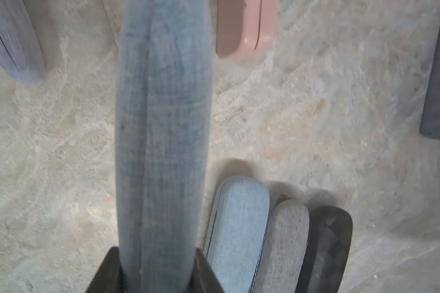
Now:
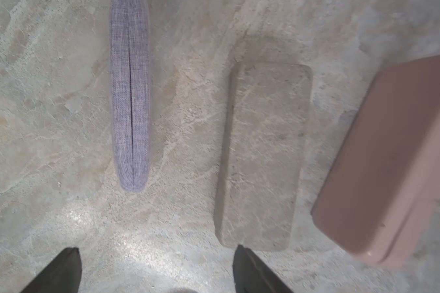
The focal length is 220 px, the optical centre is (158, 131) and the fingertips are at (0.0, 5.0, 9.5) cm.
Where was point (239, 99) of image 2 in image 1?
out of view
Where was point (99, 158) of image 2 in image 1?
[4, 81]
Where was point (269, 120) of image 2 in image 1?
out of view
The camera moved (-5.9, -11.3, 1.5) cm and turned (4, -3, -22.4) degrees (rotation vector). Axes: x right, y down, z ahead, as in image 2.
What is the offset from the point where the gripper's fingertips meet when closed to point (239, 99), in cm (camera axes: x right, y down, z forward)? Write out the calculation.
Match in image 1: out of view, so can't triangulate
Depth ≈ 18.9 cm
Right of the camera ≈ 7.0 cm
Down from the camera ≈ -2.6 cm
From the fingertips = (right, down, depth) - fingertips = (7.0, -2.6, 18.9) - (0.0, 5.0, 9.5) = (7.0, -7.6, 9.4) cm
Would the fingertips close on that exact spot? no
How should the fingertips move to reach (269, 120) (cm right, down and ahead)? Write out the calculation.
Match in image 1: out of view, so can't triangulate
Depth ≈ 19.0 cm
Right of the camera = (x - centre x) · depth / focal length = (269 - 158) · 19.0 / 220 = 9.6 cm
Down from the camera = (y - centre y) · depth / focal length = (120 - 131) · 19.0 / 220 = -0.9 cm
From the fingertips = (right, down, depth) - fingertips = (9.6, -0.9, 19.0) - (0.0, 5.0, 9.5) = (9.6, -5.9, 9.5) cm
Would the fingertips close on that exact spot? no
